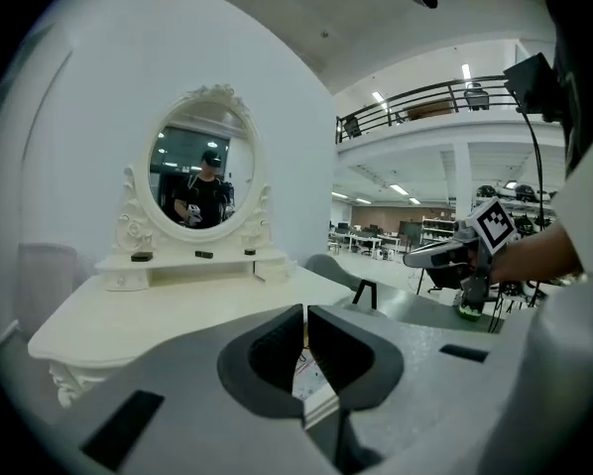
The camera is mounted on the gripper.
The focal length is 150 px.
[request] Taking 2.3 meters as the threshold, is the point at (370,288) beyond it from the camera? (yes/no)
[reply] no
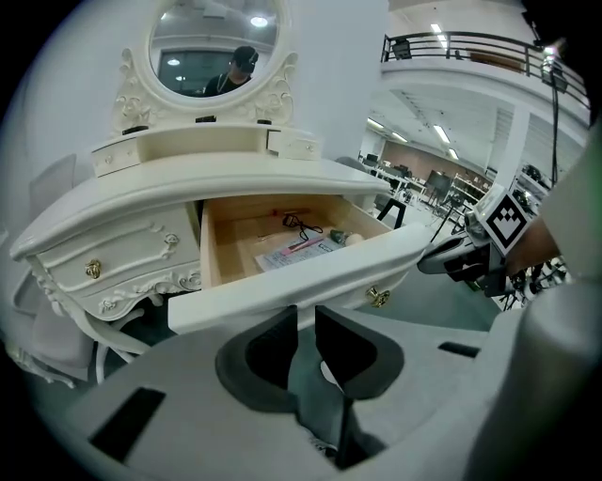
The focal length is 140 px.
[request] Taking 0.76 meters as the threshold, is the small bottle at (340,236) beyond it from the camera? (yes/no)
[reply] no
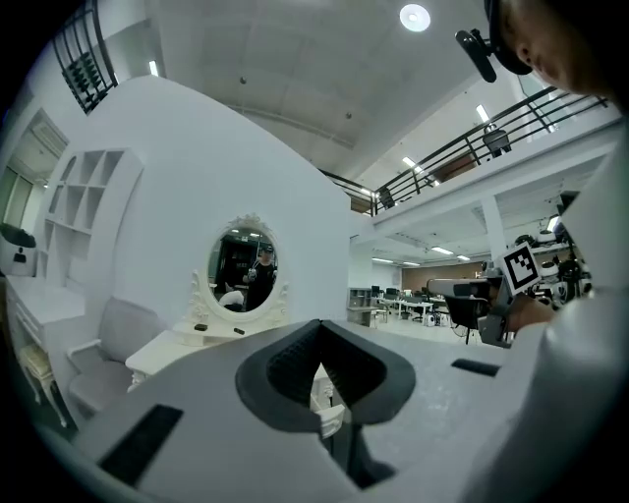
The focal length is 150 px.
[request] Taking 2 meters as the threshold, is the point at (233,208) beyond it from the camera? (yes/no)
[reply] no
